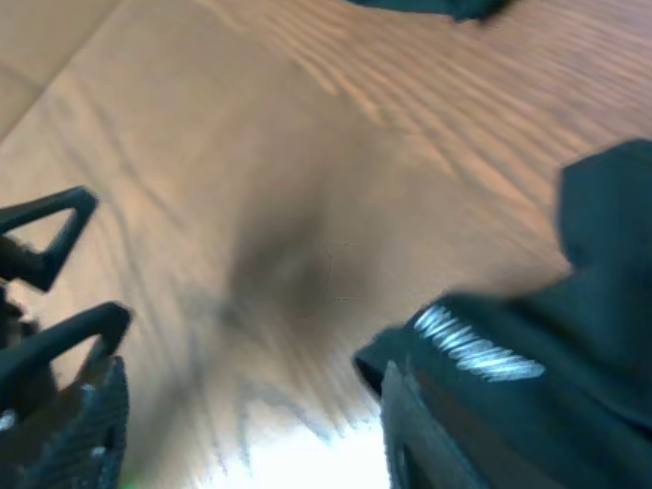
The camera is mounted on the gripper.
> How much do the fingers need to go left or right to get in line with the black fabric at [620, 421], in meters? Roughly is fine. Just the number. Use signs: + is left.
-0.16
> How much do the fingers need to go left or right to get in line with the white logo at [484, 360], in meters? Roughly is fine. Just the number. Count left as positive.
-0.12
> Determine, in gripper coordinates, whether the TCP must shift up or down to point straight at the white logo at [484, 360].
down
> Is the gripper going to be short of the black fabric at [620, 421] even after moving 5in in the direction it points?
No.
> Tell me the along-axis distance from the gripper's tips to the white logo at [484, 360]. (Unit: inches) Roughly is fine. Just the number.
5
